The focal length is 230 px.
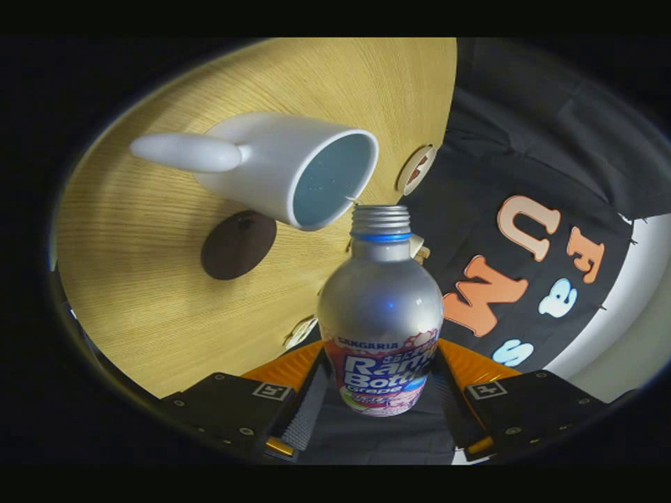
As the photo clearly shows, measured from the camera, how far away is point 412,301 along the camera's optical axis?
9.1 cm

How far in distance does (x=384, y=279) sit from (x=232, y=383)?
89 mm

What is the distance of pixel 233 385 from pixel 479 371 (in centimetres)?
11.5

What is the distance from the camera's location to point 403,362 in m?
0.094

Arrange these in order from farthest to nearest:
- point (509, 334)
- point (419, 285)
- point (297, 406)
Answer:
point (509, 334) > point (419, 285) > point (297, 406)

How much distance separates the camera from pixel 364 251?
10.1 centimetres

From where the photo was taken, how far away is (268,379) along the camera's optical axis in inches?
3.51

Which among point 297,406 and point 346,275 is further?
point 346,275

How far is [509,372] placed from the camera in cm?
6.8

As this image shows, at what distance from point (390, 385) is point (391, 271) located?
0.074 meters

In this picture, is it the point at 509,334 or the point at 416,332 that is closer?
the point at 416,332

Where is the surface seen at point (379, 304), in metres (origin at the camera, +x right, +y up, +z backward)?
(0.018, -0.026, -0.090)

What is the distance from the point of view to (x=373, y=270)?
0.098m

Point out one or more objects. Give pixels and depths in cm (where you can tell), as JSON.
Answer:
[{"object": "table", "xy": [145, 293]}, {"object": "bottle", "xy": [380, 307], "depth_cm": 9.0}, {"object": "cup", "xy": [298, 168]}]

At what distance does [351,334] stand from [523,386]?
0.084 metres

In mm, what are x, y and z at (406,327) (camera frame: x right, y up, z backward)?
(30, -38, -88)

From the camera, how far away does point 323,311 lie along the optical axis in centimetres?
10.6

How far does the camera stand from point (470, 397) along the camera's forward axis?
5.7 cm
